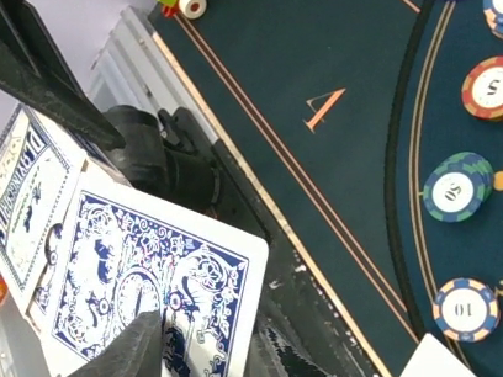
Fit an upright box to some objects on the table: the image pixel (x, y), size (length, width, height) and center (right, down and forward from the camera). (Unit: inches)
poker chip: [456, 189], [1.8, 1.5, 0.7], [5.5, 0.0, 14.8] in

